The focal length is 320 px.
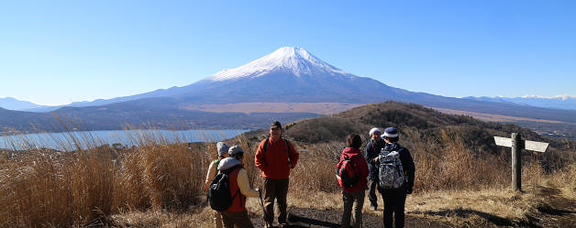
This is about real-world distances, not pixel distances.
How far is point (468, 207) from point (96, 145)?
19.8ft

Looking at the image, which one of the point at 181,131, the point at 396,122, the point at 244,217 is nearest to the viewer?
the point at 244,217

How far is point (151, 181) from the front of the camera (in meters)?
5.18

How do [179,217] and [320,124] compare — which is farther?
[320,124]

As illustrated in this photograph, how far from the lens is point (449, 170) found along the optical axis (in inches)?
271

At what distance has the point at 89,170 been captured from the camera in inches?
181

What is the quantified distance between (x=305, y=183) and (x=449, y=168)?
3.17 m

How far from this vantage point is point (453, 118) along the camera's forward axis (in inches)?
1524

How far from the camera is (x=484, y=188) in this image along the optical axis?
6422 mm

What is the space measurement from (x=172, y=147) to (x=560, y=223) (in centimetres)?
607

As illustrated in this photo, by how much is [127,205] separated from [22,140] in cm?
169

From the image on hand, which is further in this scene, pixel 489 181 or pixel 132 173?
pixel 489 181

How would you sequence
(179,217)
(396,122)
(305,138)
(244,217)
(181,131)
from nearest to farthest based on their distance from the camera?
(244,217), (179,217), (181,131), (305,138), (396,122)

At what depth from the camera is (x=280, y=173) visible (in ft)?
14.5

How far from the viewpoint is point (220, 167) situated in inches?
124

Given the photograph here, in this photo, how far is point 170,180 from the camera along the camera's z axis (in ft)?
17.6

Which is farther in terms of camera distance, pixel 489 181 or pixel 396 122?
pixel 396 122

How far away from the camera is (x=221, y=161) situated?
317 cm

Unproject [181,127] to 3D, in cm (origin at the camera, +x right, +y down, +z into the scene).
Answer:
(-207, 27, 612)

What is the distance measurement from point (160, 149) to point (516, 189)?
21.5 feet

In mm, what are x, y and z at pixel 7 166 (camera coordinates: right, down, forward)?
(-3736, 697, 4215)

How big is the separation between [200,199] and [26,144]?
2.65 m

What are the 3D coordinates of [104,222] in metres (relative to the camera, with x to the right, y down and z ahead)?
(-2.60, 1.54, 4.47)
